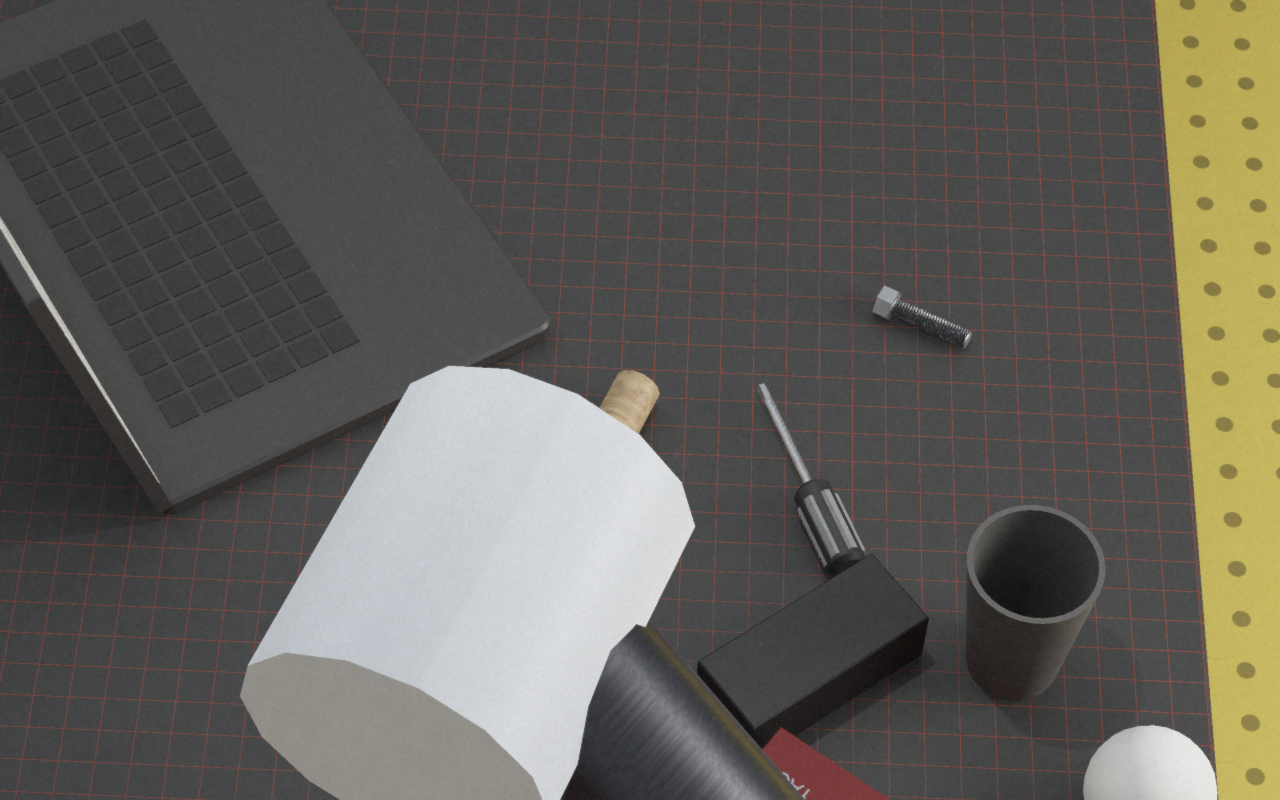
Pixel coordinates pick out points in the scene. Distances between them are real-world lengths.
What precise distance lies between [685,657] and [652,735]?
0.590 meters

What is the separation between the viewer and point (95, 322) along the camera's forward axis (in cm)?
158.8

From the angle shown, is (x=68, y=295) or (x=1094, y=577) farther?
(x=68, y=295)

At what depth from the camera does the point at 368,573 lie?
880 millimetres

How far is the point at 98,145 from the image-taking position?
1.655 meters

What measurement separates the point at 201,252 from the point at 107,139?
98 mm

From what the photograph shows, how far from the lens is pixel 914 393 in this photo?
158.7cm

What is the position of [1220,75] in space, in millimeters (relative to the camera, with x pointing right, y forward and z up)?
(498, 2541, 278)

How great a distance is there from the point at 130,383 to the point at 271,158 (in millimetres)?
166

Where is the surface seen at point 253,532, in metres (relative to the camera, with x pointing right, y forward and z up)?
(-0.200, 1.530, -0.068)

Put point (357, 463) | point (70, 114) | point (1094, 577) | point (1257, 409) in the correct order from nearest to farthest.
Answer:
1. point (1094, 577)
2. point (357, 463)
3. point (70, 114)
4. point (1257, 409)

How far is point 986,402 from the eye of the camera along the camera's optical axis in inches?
62.37

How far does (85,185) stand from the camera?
5.382 ft

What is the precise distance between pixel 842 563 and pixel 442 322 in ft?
0.848

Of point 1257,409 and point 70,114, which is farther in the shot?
point 1257,409

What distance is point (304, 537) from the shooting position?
1.529m

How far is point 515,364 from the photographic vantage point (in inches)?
62.69
